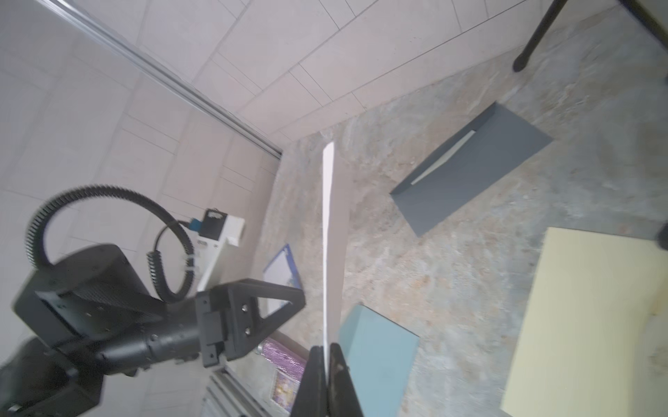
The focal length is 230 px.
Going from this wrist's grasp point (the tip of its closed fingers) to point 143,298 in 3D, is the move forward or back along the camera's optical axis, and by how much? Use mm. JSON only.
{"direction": "forward", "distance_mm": 139}

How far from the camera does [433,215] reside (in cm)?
41.4

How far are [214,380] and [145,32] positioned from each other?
0.857m

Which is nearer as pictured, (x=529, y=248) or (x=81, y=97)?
(x=529, y=248)

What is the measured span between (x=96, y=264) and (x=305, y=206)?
1.626 ft

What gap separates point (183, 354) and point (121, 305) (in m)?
0.077

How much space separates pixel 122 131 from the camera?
58.9 centimetres

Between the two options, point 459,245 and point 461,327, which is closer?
point 461,327

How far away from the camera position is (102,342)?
0.234 m

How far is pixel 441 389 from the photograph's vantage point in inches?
13.05

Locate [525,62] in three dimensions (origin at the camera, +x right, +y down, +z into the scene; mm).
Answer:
(318, -234, 368)

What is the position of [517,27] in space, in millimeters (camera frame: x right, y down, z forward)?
(311, -289, 374)

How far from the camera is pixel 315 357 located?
8.1 cm

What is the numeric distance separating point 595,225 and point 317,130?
64.1 centimetres

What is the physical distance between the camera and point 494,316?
315 mm

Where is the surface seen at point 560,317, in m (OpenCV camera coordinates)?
(0.278, 0.105, 0.274)

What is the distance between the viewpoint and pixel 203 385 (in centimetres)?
71.0

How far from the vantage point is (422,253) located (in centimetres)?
40.7

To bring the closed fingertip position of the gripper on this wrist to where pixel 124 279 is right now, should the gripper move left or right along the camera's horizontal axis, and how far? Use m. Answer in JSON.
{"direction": "left", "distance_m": 0.190}

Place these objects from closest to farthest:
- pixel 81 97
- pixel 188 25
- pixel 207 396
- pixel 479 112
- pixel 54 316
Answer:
1. pixel 54 316
2. pixel 479 112
3. pixel 188 25
4. pixel 81 97
5. pixel 207 396

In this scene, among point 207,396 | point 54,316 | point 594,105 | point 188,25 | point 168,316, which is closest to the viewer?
point 54,316

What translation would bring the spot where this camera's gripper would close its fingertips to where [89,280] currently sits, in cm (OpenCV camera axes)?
(-19.9, -0.4, 10.3)

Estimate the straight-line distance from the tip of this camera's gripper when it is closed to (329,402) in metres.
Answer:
0.031

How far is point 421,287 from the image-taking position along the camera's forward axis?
391 mm

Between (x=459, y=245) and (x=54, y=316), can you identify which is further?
(x=459, y=245)

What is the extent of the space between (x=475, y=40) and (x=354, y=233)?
0.393 metres

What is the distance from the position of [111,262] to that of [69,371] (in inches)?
3.91
